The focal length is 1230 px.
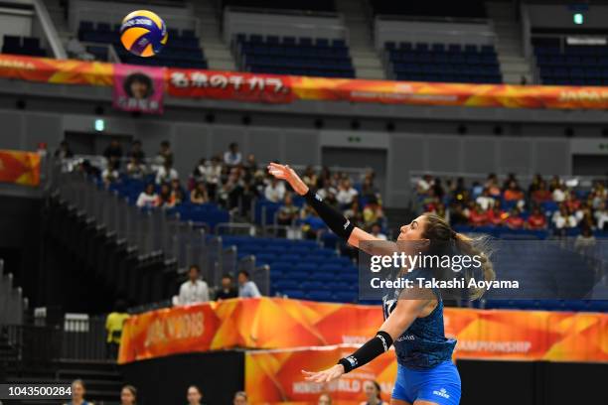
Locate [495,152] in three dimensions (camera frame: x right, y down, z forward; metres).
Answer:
(6.77, -1.78, 43.69)

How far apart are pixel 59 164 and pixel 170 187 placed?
395 cm

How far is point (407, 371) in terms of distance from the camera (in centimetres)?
842

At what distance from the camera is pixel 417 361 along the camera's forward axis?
8359 millimetres

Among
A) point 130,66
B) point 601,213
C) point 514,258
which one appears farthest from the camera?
point 130,66

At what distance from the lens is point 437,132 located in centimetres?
4375

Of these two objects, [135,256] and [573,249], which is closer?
[573,249]

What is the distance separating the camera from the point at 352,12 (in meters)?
48.2

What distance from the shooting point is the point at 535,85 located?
142 feet

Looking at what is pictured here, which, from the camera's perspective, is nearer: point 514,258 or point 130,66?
point 514,258

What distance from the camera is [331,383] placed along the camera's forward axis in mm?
18797

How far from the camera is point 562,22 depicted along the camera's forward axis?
48125mm

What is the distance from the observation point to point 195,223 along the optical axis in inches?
1113

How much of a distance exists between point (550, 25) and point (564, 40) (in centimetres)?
86

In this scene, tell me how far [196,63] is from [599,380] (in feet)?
87.6

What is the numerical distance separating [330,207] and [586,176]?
35807 mm

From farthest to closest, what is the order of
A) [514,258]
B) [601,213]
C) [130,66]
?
[130,66]
[601,213]
[514,258]

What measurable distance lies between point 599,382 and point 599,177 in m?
23.5

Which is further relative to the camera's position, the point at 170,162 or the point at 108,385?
the point at 170,162

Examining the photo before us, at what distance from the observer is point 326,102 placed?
1668 inches

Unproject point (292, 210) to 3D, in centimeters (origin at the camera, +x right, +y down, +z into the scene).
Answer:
(-28, 21, 3020)

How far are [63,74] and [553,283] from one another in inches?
989

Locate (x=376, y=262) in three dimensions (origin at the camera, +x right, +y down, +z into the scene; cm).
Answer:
(56, 47, 960)
